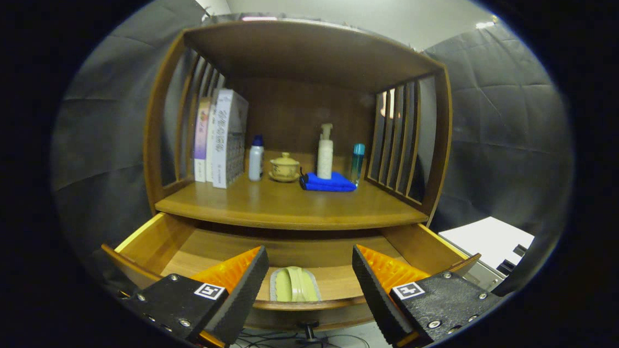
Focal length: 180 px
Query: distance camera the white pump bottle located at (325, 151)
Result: 509 millimetres from the camera.
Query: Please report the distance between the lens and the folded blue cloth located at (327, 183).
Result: I'd say 446 millimetres.
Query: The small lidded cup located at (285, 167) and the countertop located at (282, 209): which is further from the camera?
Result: The small lidded cup lies farther out.
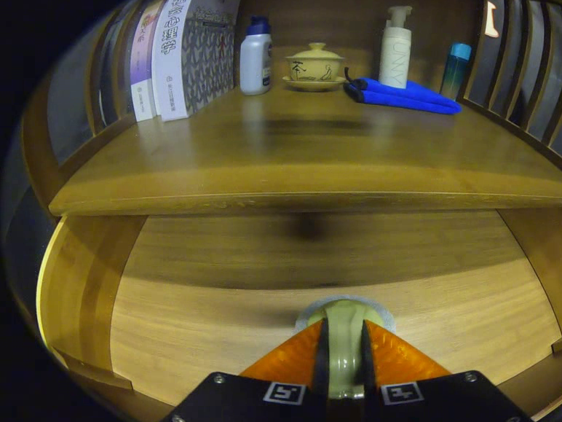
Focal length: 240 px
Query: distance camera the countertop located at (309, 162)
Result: 130 millimetres from the camera.
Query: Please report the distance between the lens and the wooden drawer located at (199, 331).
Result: I'd say 162 millimetres.
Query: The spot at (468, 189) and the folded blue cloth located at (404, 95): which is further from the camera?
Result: The folded blue cloth located at (404, 95) lies farther out.
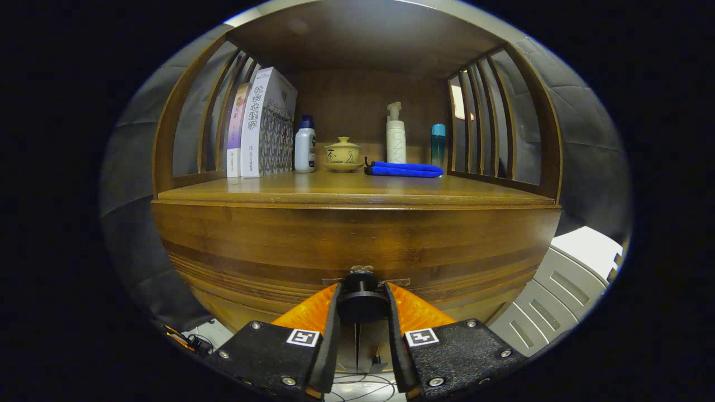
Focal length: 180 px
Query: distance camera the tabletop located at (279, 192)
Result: 130 millimetres from the camera.
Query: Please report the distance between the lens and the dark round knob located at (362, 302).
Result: I'd say 109 millimetres.
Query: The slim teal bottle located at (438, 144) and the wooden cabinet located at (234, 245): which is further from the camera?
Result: The slim teal bottle lies farther out.
